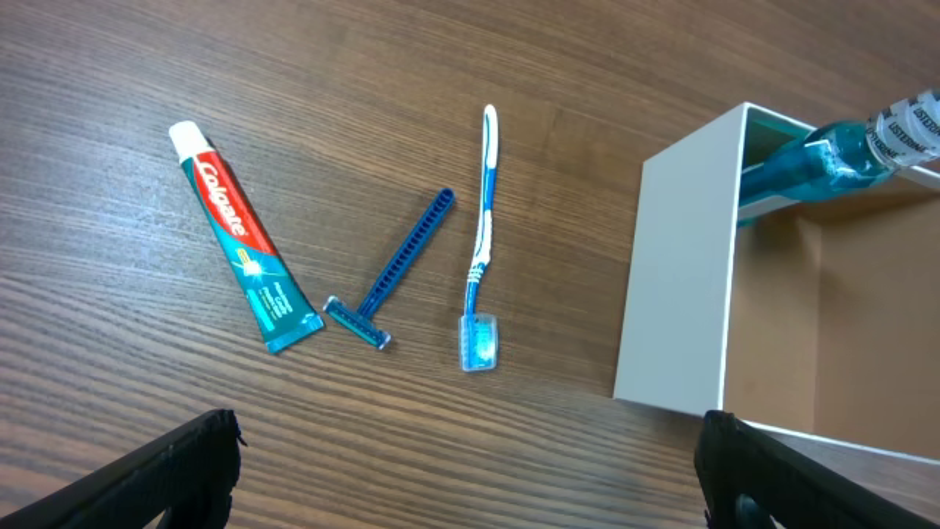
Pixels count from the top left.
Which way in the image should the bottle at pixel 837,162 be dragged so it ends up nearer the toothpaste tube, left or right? left
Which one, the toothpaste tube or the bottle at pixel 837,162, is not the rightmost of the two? the toothpaste tube
